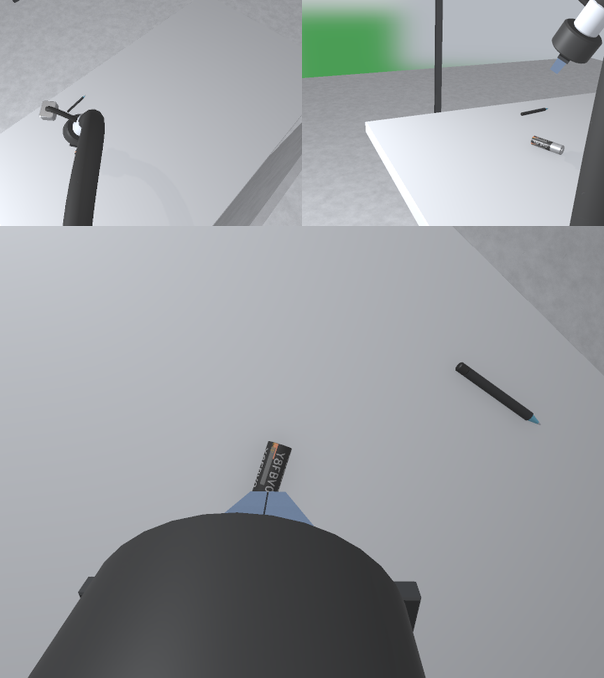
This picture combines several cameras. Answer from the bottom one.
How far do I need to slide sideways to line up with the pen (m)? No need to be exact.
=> The side-to-side move that centers the gripper on the pen is 0.19 m to the right.
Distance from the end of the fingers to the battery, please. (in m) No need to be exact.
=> The battery lies roughly 0.16 m from the fingertips.
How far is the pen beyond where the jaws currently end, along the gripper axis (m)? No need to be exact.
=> Along the gripper's pointing direction, the pen lies ahead of the fingertips by 0.21 m.
